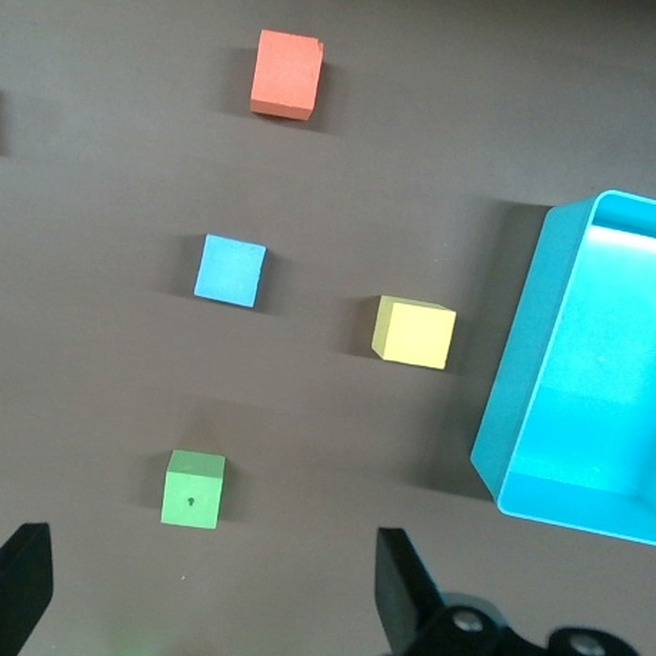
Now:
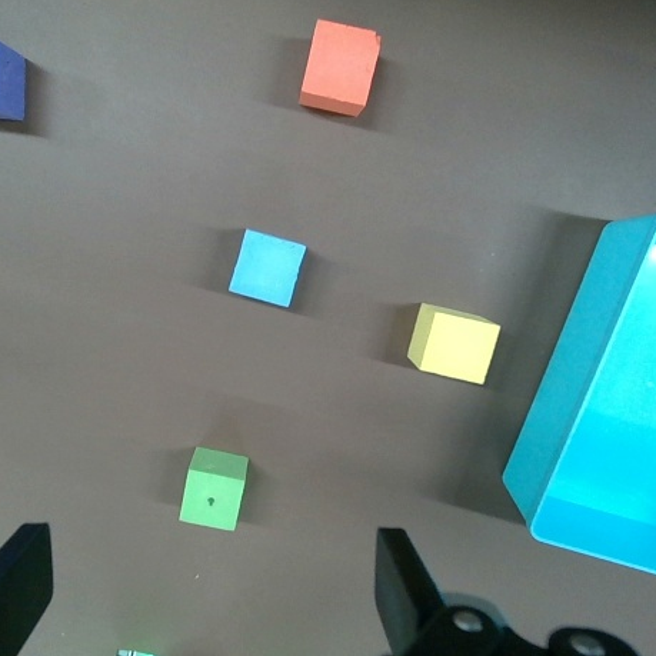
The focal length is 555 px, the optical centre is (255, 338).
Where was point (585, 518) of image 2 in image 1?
[550, 490]
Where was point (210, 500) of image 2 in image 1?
[190, 501]
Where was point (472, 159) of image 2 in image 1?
[419, 155]
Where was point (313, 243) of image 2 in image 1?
[273, 244]
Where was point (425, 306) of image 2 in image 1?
[384, 298]
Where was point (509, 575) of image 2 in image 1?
[484, 552]
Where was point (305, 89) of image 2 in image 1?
[254, 96]
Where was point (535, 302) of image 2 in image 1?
[488, 287]
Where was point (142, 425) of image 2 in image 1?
[118, 432]
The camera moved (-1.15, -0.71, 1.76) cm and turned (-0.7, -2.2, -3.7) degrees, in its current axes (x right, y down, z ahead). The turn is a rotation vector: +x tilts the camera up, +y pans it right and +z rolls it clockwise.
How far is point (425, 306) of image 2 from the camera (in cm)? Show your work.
In image 1: (384, 298)
Lens distortion: small
With the camera's turn undone = (384, 298) rotated by (0.7, 2.2, 3.7) degrees = (409, 300)
Parallax in x = 409 - 425 = -16 px
Pixels from centre = 409 - 255 = 154 px
Depth = (focal length · move right - pixels from centre · move ahead) / parallax = (555 · (-1.15) - 154 · 1.76) / (-16) = (-638.25 - 271.04) / (-16) = -909.29 / (-16) = 56.8 cm
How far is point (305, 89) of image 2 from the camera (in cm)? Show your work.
In image 1: (254, 96)
Lens distortion: small
With the camera's turn undone = (254, 96) rotated by (0.7, 2.2, 3.7) degrees = (291, 89)
Parallax in x = 291 - 305 = -14 px
Pixels from centre = 291 - 255 = 36 px
Depth = (focal length · move right - pixels from centre · move ahead) / parallax = (555 · (-1.15) - 36 · 1.76) / (-14) = (-638.25 - 63.36) / (-14) = -701.61 / (-14) = 50.1 cm
